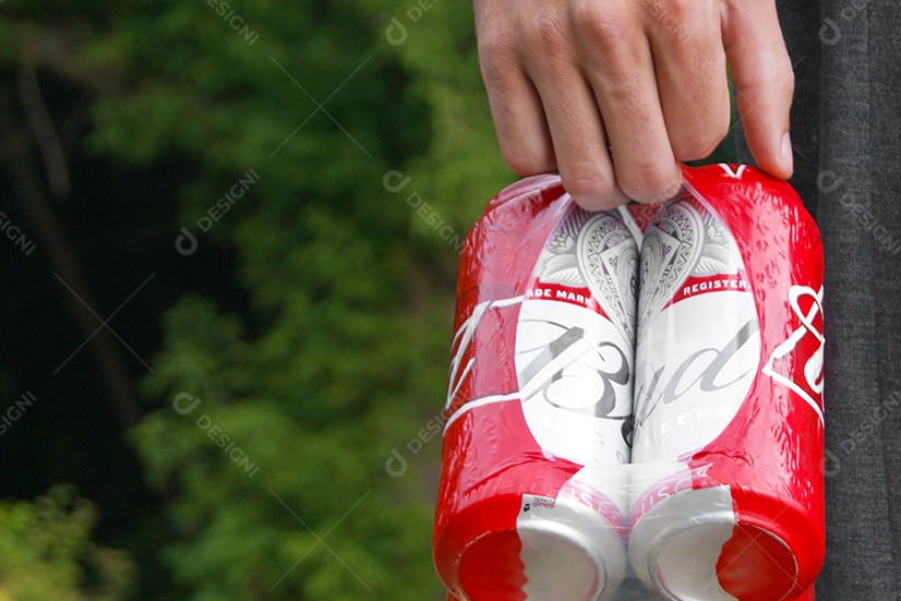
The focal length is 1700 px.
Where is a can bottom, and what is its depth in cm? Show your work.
Position in the image: (533, 572)
Endpoints: (458, 576), (622, 555)
Apparent span = sqrt((622 - 458)**2 + (576 - 555)**2) = 165 px
True span ~ 5.5 cm
Distance from the camera = focal length * true span / apparent span = 1700 * 5.5 / 165 = 56.7 cm
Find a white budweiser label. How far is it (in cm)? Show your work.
Position in the image: (691, 334)
Endpoints: (684, 457), (698, 202)
Apparent span = sqrt((698 - 684)**2 + (457 - 202)**2) = 255 px
True span ~ 8.8 cm
Distance from the camera = focal length * true span / apparent span = 1700 * 8.8 / 255 = 58.7 cm
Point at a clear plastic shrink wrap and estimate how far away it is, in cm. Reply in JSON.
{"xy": [632, 461], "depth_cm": 58.7}
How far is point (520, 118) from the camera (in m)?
0.578
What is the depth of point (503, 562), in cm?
56.2
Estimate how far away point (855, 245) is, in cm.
64.9
